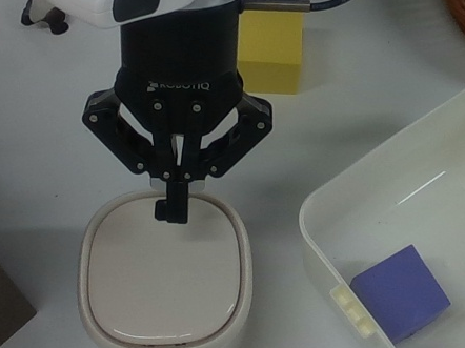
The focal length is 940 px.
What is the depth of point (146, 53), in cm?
56.7
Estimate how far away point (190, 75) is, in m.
0.571
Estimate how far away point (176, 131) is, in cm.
62.3
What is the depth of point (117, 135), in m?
0.623
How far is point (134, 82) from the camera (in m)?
0.603
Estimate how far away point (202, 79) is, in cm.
57.6
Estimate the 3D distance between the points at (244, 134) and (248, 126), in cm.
0.6
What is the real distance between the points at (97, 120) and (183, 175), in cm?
7.0
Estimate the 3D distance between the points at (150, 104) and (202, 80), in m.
0.046
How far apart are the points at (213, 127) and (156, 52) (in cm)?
8.1
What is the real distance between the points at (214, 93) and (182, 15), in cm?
6.6
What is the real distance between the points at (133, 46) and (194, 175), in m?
0.111
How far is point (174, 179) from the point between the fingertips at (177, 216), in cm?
3.8
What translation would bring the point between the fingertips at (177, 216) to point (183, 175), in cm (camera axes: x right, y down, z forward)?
0.8, -3.2, -3.4
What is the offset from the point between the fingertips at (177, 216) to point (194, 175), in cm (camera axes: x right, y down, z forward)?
1.5, -3.2, -3.4
